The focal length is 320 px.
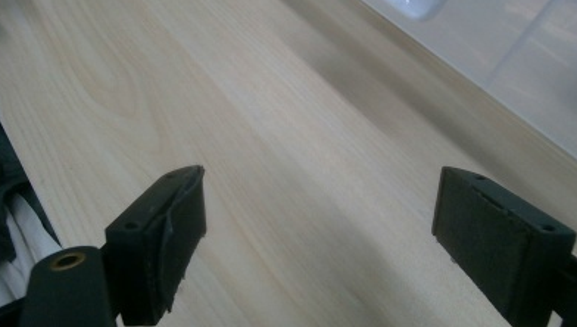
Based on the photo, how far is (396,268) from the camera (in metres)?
0.139

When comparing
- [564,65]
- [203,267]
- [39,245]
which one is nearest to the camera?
[203,267]

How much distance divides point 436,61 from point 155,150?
0.161 metres

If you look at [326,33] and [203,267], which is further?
[326,33]

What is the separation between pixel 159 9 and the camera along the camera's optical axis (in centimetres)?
20.7

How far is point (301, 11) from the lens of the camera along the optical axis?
0.648ft

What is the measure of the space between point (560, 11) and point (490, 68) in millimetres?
61

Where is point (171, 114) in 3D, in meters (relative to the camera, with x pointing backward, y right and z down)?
(-0.176, -0.065, -0.027)

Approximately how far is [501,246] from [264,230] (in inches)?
3.86

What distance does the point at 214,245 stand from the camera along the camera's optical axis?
0.487ft

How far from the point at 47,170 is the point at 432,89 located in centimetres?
21.0

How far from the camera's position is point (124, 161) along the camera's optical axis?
0.168m

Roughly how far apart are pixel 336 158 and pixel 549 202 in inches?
3.89

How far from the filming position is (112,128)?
17.6 centimetres

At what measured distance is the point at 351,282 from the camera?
13.8 centimetres

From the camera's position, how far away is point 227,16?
0.657ft

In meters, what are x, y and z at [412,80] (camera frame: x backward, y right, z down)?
(-0.173, 0.068, -0.045)

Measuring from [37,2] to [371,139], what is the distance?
24.3 cm

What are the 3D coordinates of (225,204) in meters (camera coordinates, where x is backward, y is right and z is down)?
(-0.155, -0.030, 0.020)

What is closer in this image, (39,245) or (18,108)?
(18,108)

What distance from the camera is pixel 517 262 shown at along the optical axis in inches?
2.66

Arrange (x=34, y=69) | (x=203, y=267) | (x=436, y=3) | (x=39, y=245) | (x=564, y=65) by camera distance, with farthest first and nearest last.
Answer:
(x=39, y=245), (x=34, y=69), (x=564, y=65), (x=203, y=267), (x=436, y=3)
